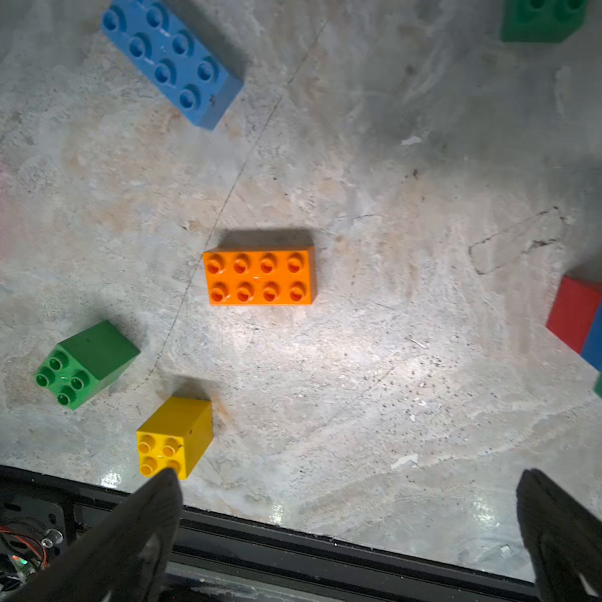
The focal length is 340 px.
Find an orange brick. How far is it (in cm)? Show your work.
Pixel: (259, 275)
Edges: (207, 280), (315, 275)
Span in pixels = √((315 − 207)² + (280 − 275)²) = 108 px
Actual span ≈ 6.6 cm
Depth = focal length × actual span / span in pixels = 340 × 6.6 / 108 = 20.8 cm
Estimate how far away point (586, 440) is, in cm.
23.4
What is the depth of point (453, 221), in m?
0.202
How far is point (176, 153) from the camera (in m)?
0.204
